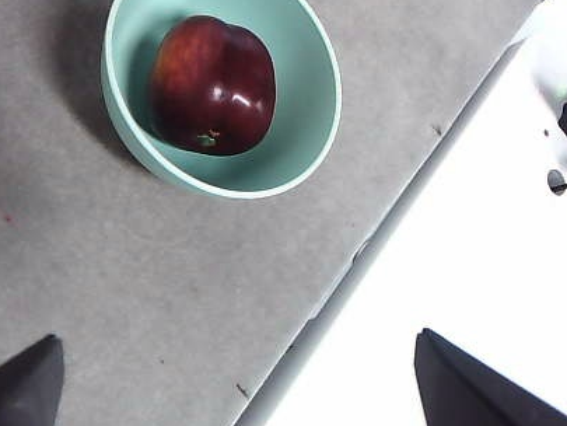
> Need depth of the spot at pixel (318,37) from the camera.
32.6 cm
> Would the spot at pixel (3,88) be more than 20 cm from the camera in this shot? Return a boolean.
True
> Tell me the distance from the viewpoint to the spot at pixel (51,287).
28.3 cm
